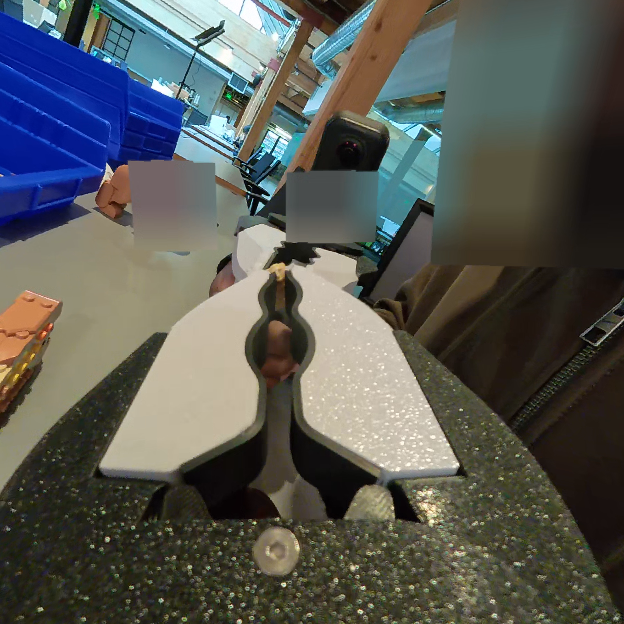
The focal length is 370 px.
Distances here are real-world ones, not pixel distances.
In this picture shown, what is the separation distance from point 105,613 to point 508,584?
0.050m

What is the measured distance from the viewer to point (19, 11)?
3.846 m

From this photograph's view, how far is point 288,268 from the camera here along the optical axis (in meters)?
0.134

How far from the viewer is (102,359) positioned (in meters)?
0.229

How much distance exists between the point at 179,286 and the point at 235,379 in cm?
32.5

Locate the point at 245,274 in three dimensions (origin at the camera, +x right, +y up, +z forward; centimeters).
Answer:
(-3.1, 1.7, 16.3)

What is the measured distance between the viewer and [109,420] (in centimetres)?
7.0

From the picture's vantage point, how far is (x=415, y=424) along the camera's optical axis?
7.4 cm

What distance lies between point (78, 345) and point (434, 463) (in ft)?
0.774

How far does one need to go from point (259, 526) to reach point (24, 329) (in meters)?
0.156

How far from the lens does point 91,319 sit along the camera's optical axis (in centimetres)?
25.6

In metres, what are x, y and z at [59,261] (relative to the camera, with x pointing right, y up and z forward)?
(-0.217, 0.044, 0.295)

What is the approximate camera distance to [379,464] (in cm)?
6.7

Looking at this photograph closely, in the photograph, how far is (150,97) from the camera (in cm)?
71.5

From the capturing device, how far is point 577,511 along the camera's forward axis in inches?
7.42

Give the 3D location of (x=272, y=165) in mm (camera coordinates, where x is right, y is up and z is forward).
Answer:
(-532, 1873, 4581)
